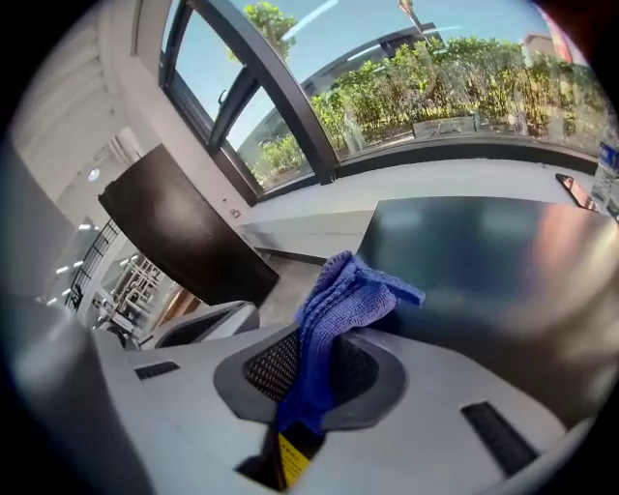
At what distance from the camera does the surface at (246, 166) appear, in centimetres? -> 113.9
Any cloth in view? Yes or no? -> Yes
